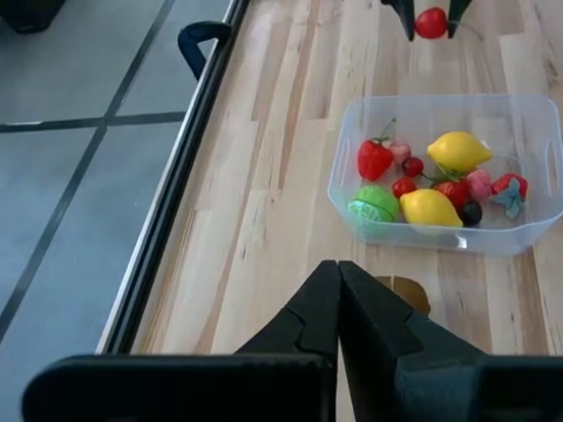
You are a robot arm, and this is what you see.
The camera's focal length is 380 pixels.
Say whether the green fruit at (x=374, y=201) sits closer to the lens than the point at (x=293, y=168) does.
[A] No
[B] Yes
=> [B]
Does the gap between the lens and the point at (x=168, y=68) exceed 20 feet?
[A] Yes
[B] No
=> [B]
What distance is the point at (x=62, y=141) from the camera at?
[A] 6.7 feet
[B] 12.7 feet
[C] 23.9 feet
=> [A]
